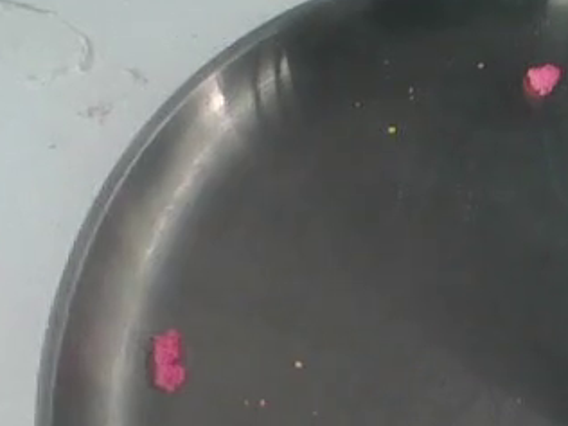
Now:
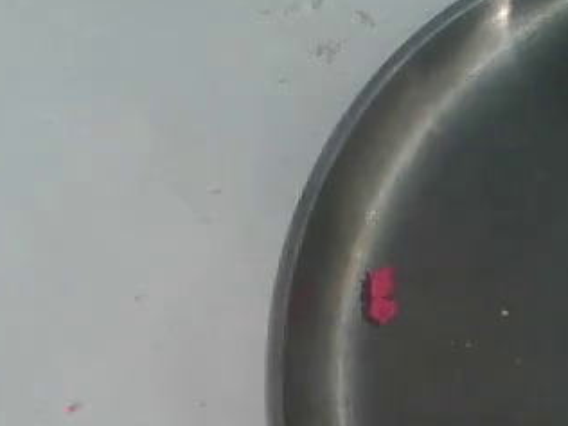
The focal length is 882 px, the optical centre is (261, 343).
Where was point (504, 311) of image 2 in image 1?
[298, 362]
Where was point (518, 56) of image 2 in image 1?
[292, 101]
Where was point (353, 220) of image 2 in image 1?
[126, 283]
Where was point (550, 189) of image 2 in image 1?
[336, 231]
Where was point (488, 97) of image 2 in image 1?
[264, 145]
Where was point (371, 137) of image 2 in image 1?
[139, 196]
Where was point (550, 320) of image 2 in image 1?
[344, 365]
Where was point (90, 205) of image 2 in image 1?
out of view
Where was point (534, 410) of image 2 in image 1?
out of view
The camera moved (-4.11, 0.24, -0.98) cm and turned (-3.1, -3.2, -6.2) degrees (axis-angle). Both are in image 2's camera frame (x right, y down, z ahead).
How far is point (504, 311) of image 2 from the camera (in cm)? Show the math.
In image 1: (298, 362)
Lens distortion: small
Corrected for the turn = (298, 362) rotated by (3.1, 3.2, 6.2) degrees = (348, 321)
Parallax in x = 348 - 504 = -156 px
Pixels from centre = 348 - 261 = 87 px
Depth = (focal length * move right - pixels from centre * move ahead) / parallax = (882 * (-4.11) - 87 * (-0.98)) / (-156) = (-3625.02 - (-85.26)) / (-156) = -3539.76 / (-156) = 22.7 cm
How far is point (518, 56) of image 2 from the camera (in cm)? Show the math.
In image 1: (292, 101)
Lens distortion: small
Corrected for the turn = (292, 101) rotated by (3.1, 3.2, 6.2) degrees = (371, 55)
Parallax in x = 371 - 518 = -147 px
Pixels from centre = 371 - 261 = 110 px
Depth = (focal length * move right - pixels from centre * move ahead) / parallax = (882 * (-4.11) - 110 * (-0.98)) / (-147) = (-3625.02 - (-107.8)) / (-147) = -3517.22 / (-147) = 23.9 cm
